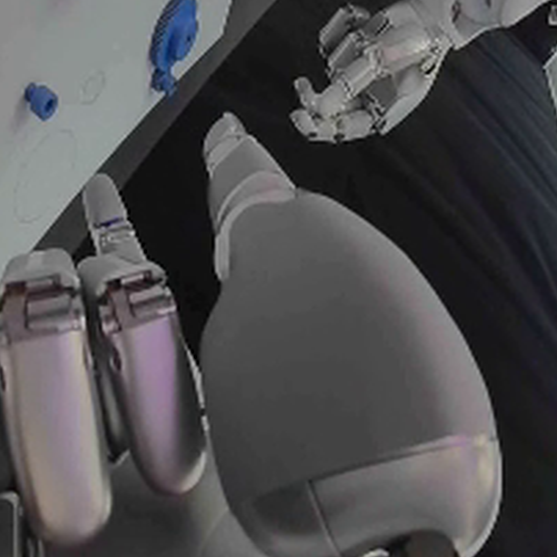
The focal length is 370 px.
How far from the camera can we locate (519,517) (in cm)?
90.1

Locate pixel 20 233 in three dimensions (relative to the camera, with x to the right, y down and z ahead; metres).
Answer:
(-0.182, -0.022, 0.220)

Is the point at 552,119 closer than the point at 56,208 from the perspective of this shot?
No

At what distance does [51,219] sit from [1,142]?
12.3cm

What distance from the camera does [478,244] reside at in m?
1.18

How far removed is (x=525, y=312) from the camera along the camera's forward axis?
118.6 cm

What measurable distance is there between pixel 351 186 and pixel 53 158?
860mm

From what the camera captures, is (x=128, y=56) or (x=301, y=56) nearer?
(x=128, y=56)

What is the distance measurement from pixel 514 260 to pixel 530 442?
1.743 ft

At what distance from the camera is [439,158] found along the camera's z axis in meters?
1.25

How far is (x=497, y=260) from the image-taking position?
120.5 centimetres

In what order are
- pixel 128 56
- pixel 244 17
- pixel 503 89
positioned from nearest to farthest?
pixel 128 56 → pixel 244 17 → pixel 503 89

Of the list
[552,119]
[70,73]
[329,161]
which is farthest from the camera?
[552,119]

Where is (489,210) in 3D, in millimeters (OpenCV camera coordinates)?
(808, -182, 1289)

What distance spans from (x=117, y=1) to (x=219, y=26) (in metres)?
0.25

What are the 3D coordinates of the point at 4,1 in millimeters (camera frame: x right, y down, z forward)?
(-107, -86, 102)

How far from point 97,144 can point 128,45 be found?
2.92 inches

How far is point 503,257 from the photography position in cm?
122.7

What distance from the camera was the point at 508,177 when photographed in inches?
58.24

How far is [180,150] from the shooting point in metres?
0.78

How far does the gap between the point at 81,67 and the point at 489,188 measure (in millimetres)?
1521

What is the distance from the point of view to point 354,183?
3.268ft

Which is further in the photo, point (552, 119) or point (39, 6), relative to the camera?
point (552, 119)
